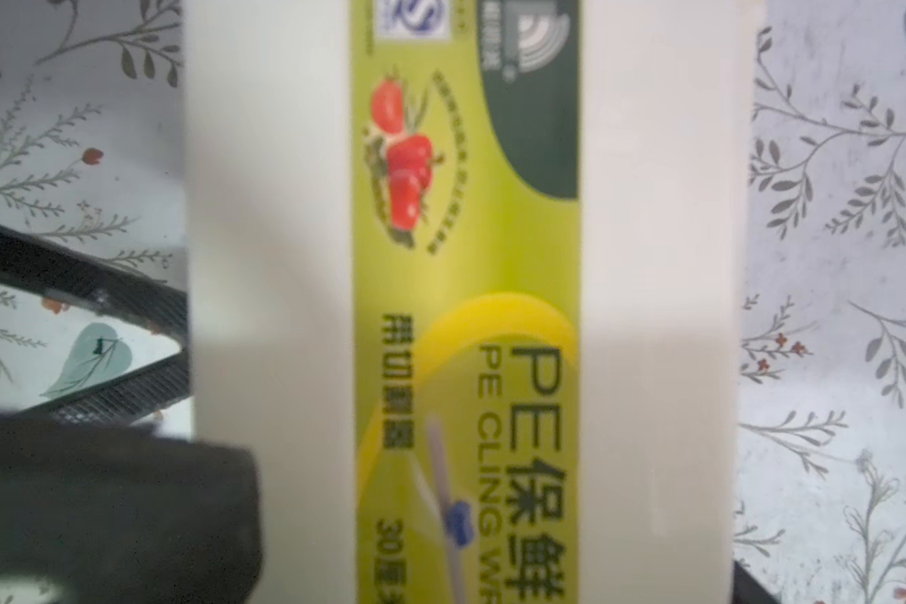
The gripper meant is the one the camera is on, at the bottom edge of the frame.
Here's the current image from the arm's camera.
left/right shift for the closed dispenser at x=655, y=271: right 22 millimeters
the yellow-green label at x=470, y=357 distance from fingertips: 55 millimeters
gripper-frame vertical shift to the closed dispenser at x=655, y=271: up 64 millimeters
